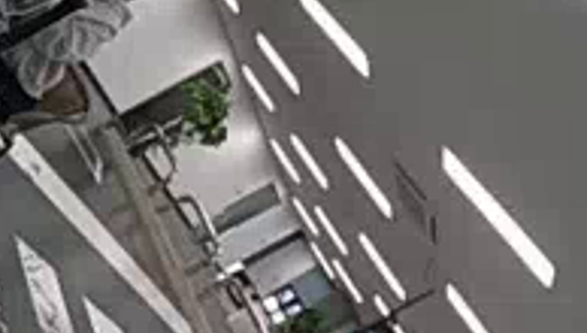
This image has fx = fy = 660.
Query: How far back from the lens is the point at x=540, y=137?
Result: 375 cm
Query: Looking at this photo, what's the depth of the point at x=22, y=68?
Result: 229 cm
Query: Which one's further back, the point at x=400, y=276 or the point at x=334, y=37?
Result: the point at x=400, y=276
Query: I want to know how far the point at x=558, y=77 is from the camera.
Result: 332 cm
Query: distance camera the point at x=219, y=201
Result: 867 cm
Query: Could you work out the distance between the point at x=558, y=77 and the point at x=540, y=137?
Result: 52 cm
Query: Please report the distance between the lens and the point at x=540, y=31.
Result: 328 cm
